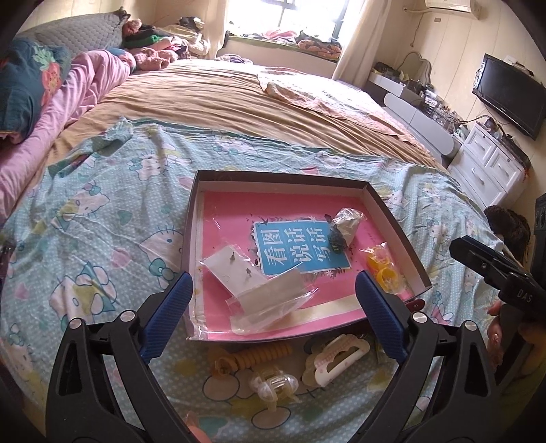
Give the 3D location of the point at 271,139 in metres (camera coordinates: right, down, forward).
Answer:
(-0.003, -0.180, 0.462)

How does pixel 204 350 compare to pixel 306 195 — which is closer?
pixel 204 350

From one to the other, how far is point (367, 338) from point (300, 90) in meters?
1.012

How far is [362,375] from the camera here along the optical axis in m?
0.165

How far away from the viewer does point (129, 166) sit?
0.319m

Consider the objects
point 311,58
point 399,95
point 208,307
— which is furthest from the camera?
point 311,58

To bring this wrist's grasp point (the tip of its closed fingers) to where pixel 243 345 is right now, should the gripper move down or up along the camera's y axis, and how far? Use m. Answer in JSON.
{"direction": "down", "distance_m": 0.085}

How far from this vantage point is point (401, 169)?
505 millimetres

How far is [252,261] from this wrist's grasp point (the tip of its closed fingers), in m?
0.115

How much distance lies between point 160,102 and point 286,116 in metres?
0.418

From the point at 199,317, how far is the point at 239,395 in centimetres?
8.8

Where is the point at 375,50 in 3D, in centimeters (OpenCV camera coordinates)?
(131.6, -214.9, 180.6)

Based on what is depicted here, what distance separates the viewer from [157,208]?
0.265 meters

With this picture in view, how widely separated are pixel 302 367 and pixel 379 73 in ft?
9.921

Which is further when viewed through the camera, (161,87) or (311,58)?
(311,58)

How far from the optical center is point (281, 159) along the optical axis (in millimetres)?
416

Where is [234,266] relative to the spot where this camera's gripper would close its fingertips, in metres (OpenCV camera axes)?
(-0.041, 0.018, 0.089)

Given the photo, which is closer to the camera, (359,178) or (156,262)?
(156,262)

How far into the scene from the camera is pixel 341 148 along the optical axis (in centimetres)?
52.9

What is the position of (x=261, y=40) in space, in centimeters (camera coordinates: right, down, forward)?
(-13.7, -222.3, 193.7)

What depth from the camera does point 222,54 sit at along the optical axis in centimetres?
198.2

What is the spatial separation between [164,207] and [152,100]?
0.537 metres

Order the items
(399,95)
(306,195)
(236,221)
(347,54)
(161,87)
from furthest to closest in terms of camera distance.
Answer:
1. (347,54)
2. (399,95)
3. (161,87)
4. (306,195)
5. (236,221)

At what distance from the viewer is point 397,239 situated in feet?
0.968

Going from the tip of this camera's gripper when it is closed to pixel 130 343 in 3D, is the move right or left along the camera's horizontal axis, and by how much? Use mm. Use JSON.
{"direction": "left", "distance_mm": 49}

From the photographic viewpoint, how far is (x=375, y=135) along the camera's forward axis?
2.208 feet

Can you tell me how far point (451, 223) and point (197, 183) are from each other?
1.917ft
